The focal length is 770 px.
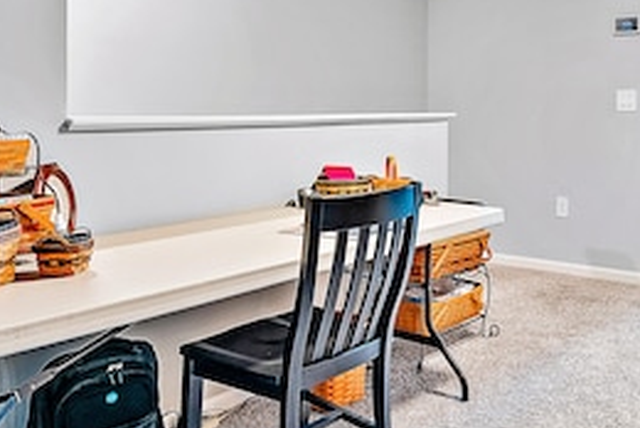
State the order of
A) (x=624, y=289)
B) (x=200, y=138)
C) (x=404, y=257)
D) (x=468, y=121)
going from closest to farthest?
(x=404, y=257)
(x=200, y=138)
(x=624, y=289)
(x=468, y=121)

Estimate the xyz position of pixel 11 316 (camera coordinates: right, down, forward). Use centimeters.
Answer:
(-55, 18, 163)

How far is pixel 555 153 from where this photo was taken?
4.60 metres

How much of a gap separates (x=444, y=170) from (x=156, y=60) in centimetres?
142

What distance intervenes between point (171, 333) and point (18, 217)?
2.99 feet

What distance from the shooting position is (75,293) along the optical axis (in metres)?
1.79

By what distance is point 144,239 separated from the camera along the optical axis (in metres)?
2.42

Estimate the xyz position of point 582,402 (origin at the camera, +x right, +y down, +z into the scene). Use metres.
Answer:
(0.93, 0.67, 2.70)

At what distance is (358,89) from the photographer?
4.70m

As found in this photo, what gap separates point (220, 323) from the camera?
2934 millimetres

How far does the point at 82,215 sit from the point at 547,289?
269 centimetres

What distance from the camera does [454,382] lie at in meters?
2.98

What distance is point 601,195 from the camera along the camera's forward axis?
440 centimetres

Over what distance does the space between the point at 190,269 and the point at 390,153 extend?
5.12ft

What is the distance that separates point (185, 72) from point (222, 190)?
1.17m

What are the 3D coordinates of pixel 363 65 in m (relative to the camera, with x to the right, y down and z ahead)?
(0.27, -0.92, 4.71)

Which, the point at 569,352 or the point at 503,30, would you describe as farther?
the point at 503,30

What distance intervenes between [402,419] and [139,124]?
4.22ft

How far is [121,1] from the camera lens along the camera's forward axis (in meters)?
3.54

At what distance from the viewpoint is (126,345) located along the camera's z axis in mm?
2194

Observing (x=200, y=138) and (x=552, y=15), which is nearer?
(x=200, y=138)

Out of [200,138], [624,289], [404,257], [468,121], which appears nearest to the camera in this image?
[404,257]

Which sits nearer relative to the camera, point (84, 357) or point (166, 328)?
point (84, 357)
